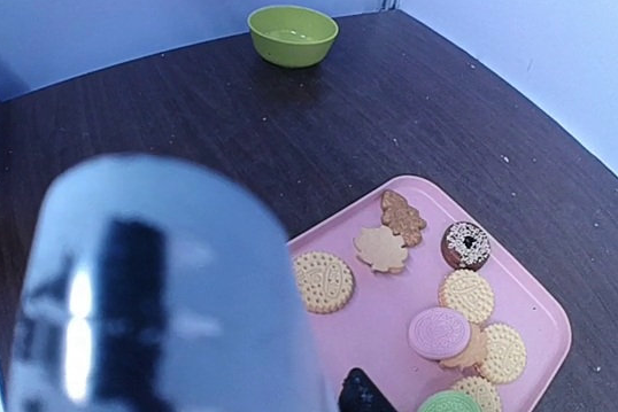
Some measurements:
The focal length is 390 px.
Operator check: the brown leaf-shaped cookie located at (406, 222) left or right of TCP?
right

Is the pink tray located at (364, 336) less than 0.4 metres from where the fingers end? Write 1 for yes and 0 for no.
1

How far ahead, along the approach direction, is the brown leaf-shaped cookie located at (406, 222) from the gripper fingers (meters)? Round it.
0.20 metres

